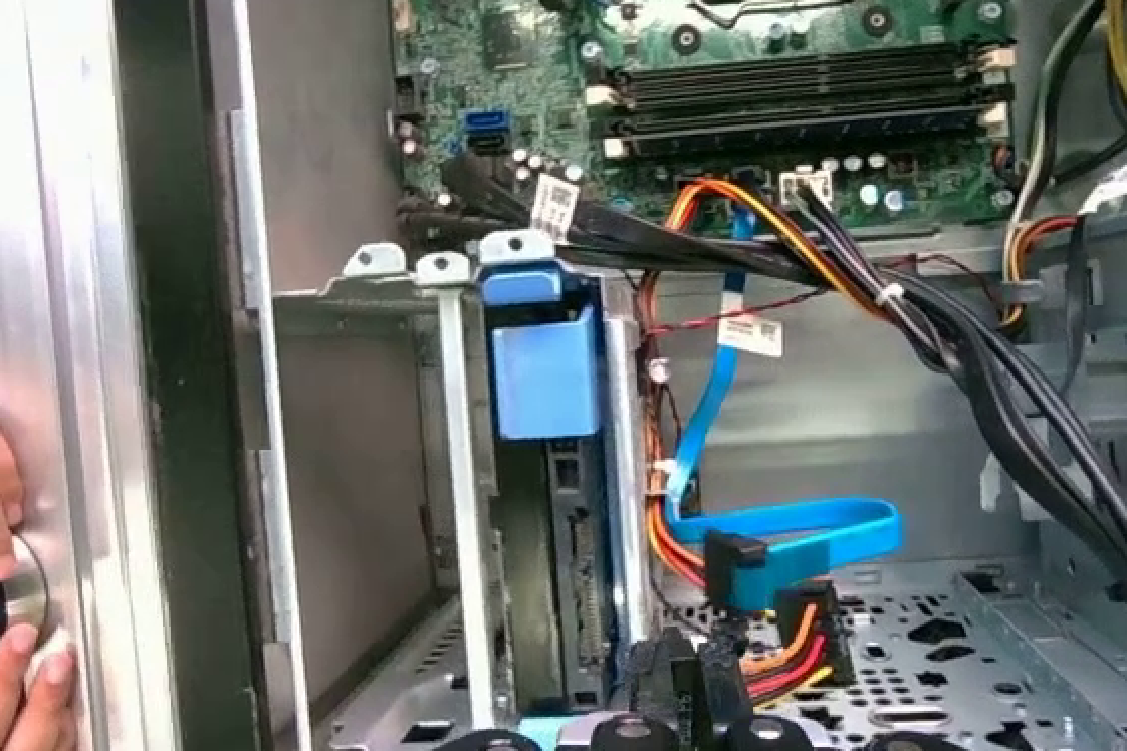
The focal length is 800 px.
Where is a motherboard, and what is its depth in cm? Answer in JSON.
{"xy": [633, 33], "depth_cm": 31.6}
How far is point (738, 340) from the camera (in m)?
0.28
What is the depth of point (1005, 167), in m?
0.30
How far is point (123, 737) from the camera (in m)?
0.37
